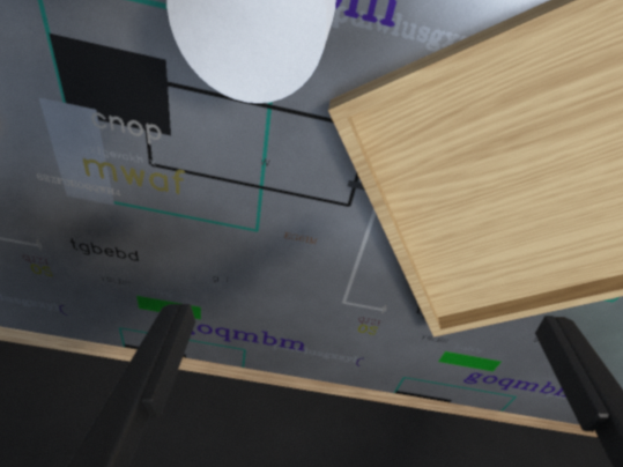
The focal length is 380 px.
### For the log: distance between the cylinder located at <251, 27> and the spot at <496, 176>?
Approximately 4.8 inches.

### I'd like the distance from the camera to the spot at <321, 229>.
7.9 inches.

### Check whether the distance from the camera to the cylinder located at <251, 27> exceeds 2 inches. Answer yes or no.
Yes

